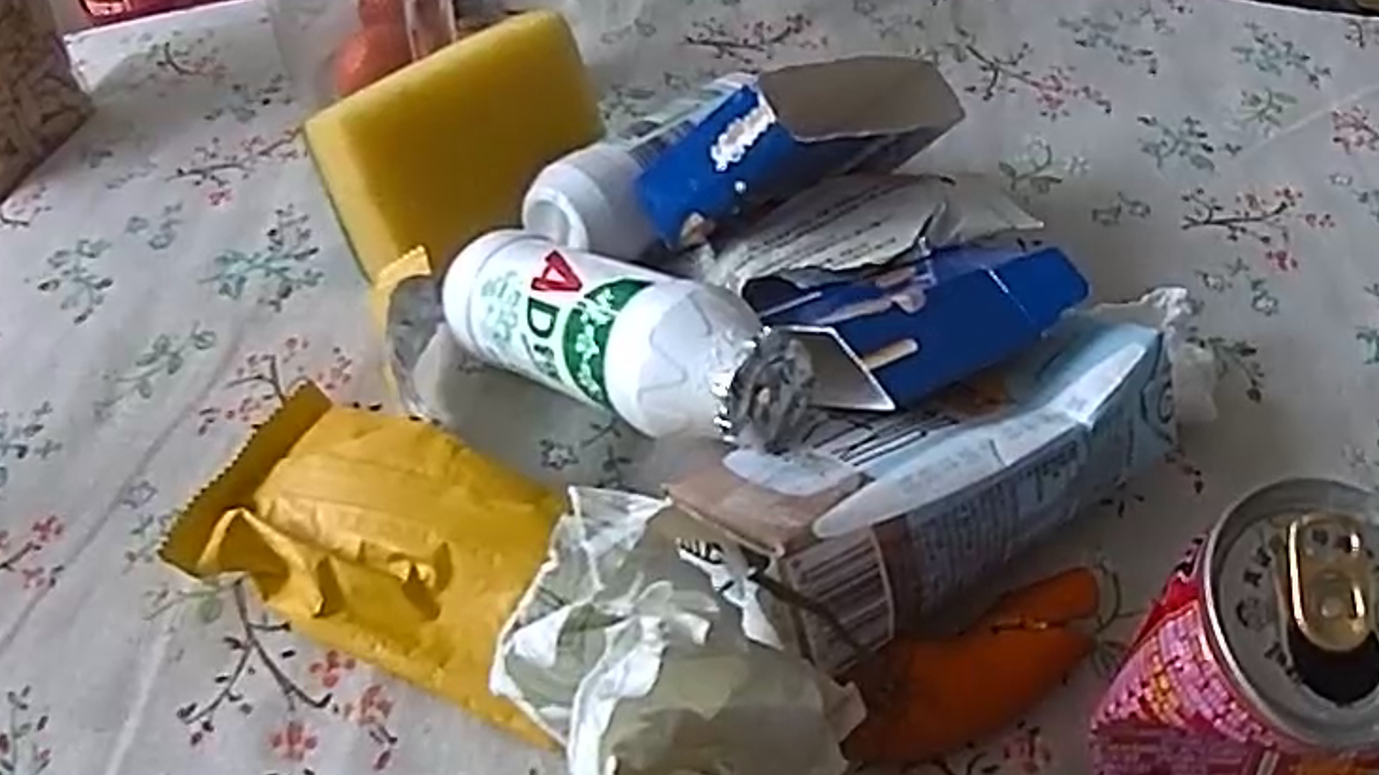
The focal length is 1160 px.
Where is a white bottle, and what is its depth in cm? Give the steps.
Position in the image: (675, 355)
Endpoints: (606, 409), (647, 270)
Apparent size = sqrt((647 - 606)^2 + (409 - 270)^2) = 145 px
Actual size ≈ 3.3 cm
Depth = focal length * actual size / apparent size = 1160 * 3.3 / 145 = 26.4 cm
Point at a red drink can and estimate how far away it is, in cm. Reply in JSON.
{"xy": [1302, 636], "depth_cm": 17.6}
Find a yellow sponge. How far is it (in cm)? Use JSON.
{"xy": [434, 151], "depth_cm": 30.6}
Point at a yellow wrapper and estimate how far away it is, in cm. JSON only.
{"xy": [370, 534], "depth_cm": 25.0}
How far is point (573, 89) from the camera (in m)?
0.335
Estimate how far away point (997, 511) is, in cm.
24.7
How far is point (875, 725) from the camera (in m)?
0.239
